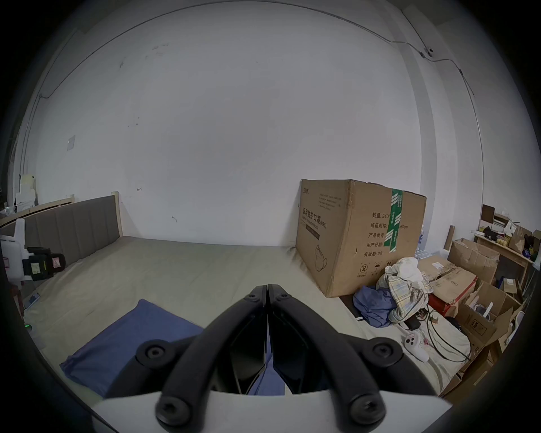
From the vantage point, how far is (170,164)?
97.6 cm

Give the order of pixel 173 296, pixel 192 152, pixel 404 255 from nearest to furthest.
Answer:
pixel 173 296, pixel 404 255, pixel 192 152

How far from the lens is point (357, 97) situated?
99.7 cm

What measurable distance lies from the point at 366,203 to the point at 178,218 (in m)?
1.172

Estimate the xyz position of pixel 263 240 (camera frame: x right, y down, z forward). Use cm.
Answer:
(-5.1, 17.7, 117.8)

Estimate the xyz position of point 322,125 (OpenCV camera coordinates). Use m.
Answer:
(0.385, -0.681, 1.036)

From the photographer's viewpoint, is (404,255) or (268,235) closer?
(404,255)

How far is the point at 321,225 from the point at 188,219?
910 mm

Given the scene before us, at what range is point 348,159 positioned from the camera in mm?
1113

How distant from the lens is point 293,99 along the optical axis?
3.183 feet

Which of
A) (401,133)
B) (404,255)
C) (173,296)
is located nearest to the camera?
(173,296)

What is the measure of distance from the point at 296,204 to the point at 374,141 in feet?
2.990

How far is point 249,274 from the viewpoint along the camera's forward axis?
0.768 m

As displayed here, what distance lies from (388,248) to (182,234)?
1301 millimetres

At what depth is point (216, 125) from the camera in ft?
3.152

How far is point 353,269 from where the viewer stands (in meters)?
0.587

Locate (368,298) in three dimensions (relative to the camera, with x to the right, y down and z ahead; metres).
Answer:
(0.392, 0.326, 0.509)

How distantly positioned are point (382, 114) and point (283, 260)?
5.091 ft

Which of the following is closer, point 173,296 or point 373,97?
point 173,296

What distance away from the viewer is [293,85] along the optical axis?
3.091ft

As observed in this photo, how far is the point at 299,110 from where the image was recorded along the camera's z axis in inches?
39.13

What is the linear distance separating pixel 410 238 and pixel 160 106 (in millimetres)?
1851

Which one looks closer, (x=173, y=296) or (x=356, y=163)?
(x=173, y=296)
